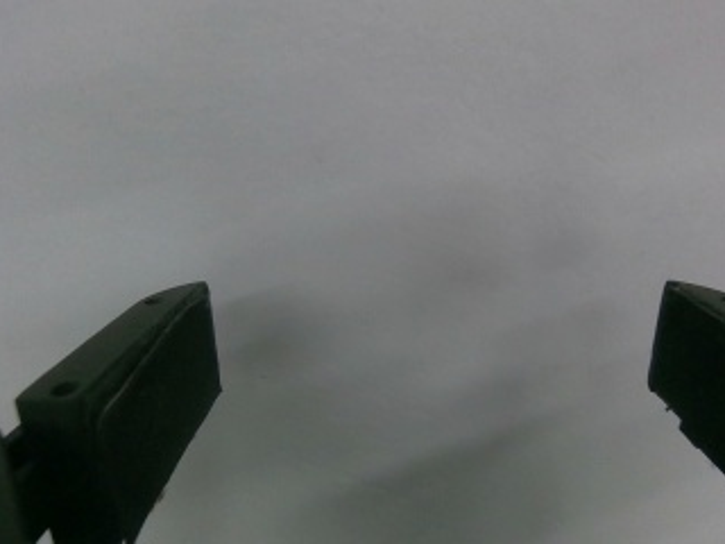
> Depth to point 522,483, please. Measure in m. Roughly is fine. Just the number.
0.14
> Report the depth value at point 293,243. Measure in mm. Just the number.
126
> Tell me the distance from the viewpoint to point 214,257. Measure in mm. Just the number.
125
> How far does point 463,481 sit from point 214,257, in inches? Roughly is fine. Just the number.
4
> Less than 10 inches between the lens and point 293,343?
yes
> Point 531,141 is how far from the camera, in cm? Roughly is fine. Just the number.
13
